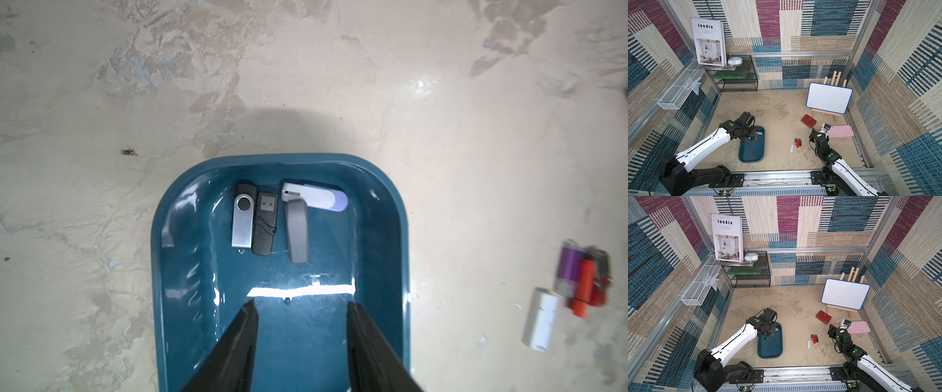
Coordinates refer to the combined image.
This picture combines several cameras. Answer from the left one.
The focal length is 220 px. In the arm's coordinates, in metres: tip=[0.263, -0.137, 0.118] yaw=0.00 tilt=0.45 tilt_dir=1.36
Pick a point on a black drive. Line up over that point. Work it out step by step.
Black drive: at (264, 224)
Going straight down, the gripper lands at: (294, 248)
Offset right in the image ≈ -0.026 m
Offset up in the image ≈ 0.020 m
Image right, in the arm's axes = (cos(yaw), sin(yaw)) = (cos(0.00), sin(0.00)) = (1.000, 0.000)
Image up, in the arm's axes = (-sin(yaw), cos(yaw)) = (0.000, 1.000)
Move = offset right × image right + offset up × image up = -0.026 × (1.000, 0.000) + 0.020 × (0.000, 1.000) = (-0.026, 0.020) m
Goal = tip + move = (0.263, -0.137) + (-0.026, 0.020) = (0.237, -0.117) m
Length of the move = √((-0.026)² + 0.020²) = 0.033 m
Lined up before the move (within 0.02 m)? 0.033 ≥ 0.02, so no
